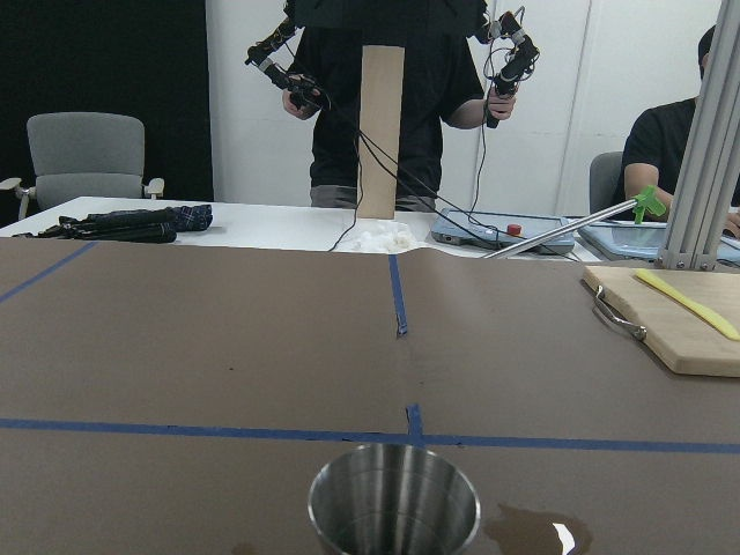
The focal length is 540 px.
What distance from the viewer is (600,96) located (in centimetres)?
248.8

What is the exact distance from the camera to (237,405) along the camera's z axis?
1.285 ft

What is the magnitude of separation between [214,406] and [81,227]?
72.4 cm

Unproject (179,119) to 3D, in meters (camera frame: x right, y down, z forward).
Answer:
(-0.819, -0.690, 2.306)

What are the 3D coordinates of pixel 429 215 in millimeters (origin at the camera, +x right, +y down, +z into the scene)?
(148, -163, 1353)

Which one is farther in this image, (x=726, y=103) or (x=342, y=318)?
(x=726, y=103)

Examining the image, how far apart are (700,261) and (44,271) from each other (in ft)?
2.684

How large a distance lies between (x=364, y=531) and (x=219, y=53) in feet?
8.185

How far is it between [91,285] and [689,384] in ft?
1.955

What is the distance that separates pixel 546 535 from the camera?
291mm

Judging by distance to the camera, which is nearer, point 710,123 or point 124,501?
point 124,501

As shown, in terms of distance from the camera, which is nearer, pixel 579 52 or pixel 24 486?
pixel 24 486

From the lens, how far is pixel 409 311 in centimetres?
56.2

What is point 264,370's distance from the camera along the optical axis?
438 millimetres

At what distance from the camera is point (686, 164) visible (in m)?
0.680

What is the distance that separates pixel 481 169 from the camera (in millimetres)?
2593

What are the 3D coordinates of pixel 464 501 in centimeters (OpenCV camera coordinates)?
(2.8, 6.5, 15.9)

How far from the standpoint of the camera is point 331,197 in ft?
5.168

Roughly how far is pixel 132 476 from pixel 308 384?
14.3 centimetres

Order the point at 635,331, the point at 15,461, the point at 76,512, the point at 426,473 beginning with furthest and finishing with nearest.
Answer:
the point at 635,331 > the point at 15,461 > the point at 76,512 > the point at 426,473

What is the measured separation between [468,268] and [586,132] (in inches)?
85.21

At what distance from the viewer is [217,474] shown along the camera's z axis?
12.77 inches

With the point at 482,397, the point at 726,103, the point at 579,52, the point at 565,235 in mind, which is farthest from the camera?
the point at 579,52
